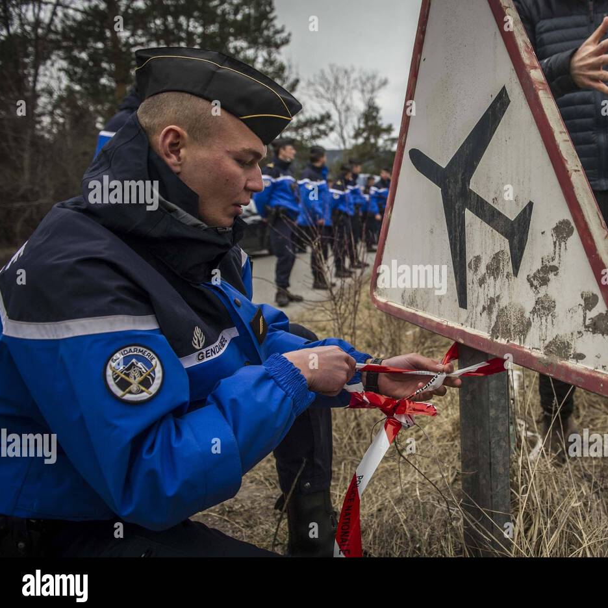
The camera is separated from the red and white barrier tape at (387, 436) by 132 cm.
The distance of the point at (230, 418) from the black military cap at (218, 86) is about 59 cm.
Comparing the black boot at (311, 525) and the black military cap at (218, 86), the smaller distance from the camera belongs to the black military cap.
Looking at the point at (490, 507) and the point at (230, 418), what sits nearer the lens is the point at (230, 418).
